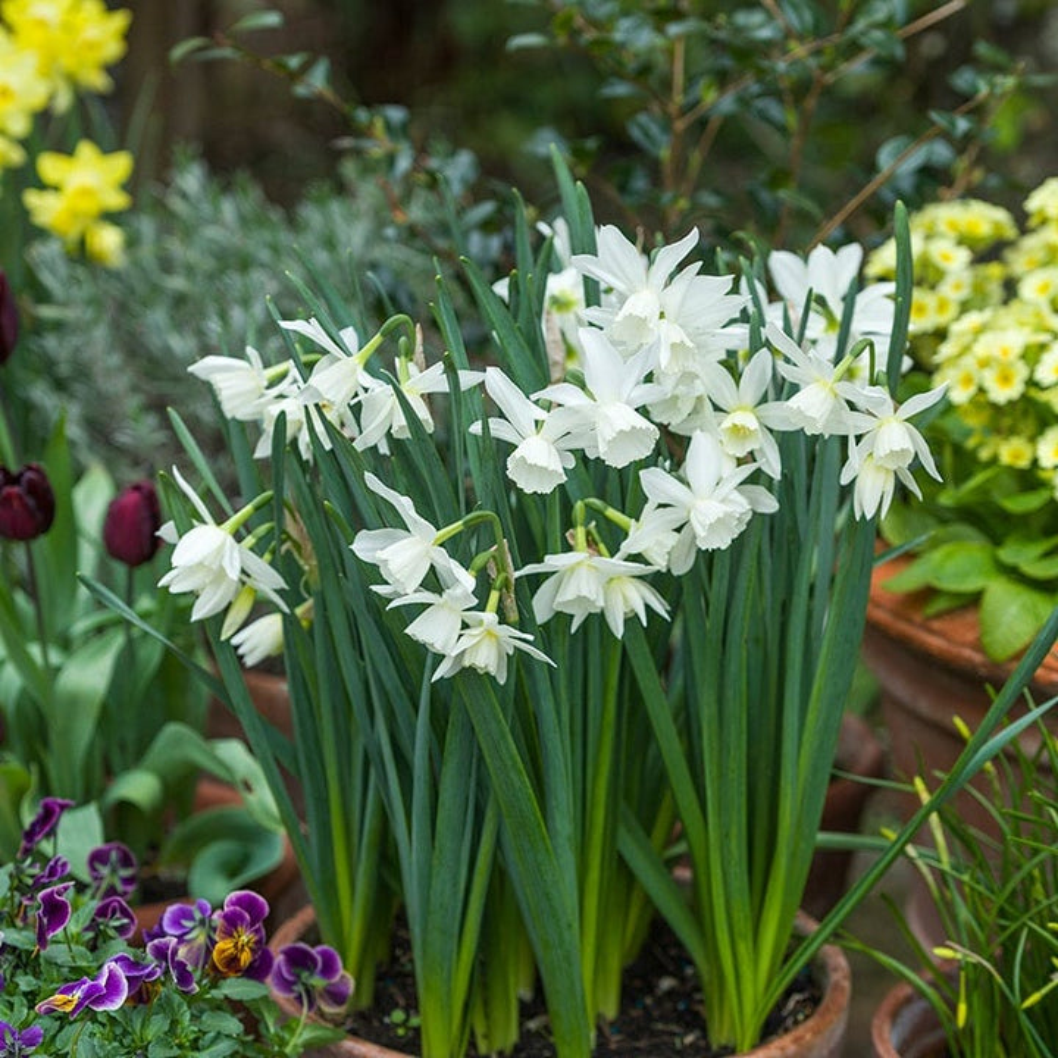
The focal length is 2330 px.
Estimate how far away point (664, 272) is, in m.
1.034
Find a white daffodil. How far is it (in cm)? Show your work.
Position in the image: (215, 563)
Edge pixels: (169, 522), (284, 610)
Apparent size = sqrt((284 - 169)**2 + (610 - 522)**2) = 145 px
Real size ~ 6.6 cm
Distance = focal length * real size / apparent size = 2330 * 6.6 / 145 = 106.1 cm
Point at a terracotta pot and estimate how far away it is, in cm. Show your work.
Position in the image: (781, 1046)
Edge pixels: (278, 998), (847, 1016)
Apparent size = sqrt((847 - 278)**2 + (1016 - 998)**2) = 569 px
Real size ~ 28.6 cm
Distance = focal length * real size / apparent size = 2330 * 28.6 / 569 = 117.1 cm
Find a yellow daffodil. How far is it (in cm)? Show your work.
Position in the image: (81, 197)
Edge pixels: (78, 143), (90, 254)
Apparent size = sqrt((90 - 78)**2 + (254 - 143)**2) = 112 px
Real size ~ 8.0 cm
Distance = focal length * real size / apparent size = 2330 * 8.0 / 112 = 166.4 cm
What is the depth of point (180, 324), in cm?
178.1
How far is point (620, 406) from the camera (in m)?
1.015
